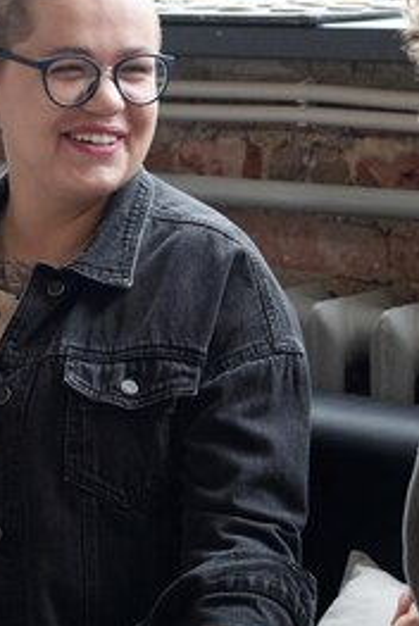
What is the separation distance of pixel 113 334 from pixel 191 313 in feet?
0.27

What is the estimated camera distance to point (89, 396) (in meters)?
2.25

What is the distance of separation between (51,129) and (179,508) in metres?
0.41

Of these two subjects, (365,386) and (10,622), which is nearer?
(10,622)

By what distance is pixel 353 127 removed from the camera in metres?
2.80

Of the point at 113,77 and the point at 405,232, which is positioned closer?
the point at 113,77

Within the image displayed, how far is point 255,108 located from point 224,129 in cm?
12

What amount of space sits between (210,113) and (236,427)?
82cm

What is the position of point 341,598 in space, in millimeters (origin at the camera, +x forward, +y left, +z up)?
(2293, -134, -290)

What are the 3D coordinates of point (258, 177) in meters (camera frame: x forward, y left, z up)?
(2.97, -0.06, 0.18)

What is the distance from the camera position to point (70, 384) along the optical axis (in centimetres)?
225

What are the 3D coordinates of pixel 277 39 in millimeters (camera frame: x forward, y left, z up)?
(2776, -84, 338)

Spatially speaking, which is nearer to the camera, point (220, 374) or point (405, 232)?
point (220, 374)

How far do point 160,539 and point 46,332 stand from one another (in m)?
0.24

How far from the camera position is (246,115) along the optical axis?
2.88m

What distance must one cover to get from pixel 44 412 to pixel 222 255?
243 millimetres

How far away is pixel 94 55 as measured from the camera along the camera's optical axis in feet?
7.49

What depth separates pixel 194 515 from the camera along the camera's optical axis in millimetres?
2199

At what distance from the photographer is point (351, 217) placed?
9.43 feet

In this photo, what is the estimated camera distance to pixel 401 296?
284 cm

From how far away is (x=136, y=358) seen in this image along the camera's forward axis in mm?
2255
